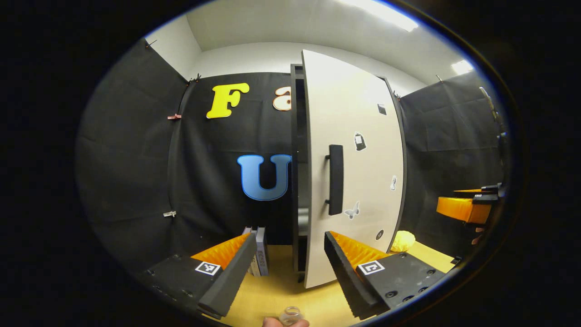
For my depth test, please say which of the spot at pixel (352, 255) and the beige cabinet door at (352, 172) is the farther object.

beige cabinet door at (352, 172)

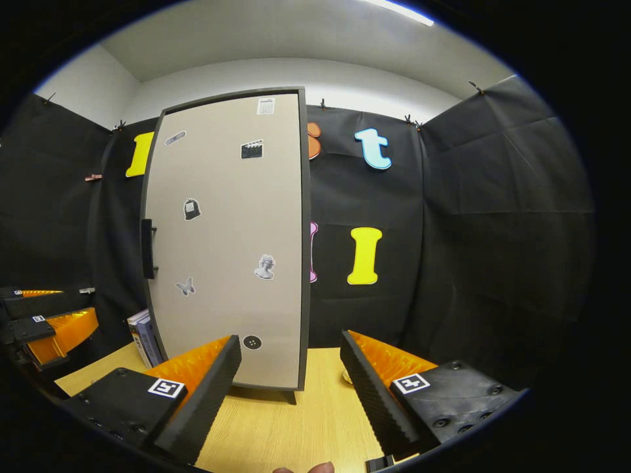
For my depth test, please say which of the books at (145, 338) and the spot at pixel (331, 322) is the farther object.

spot at pixel (331, 322)

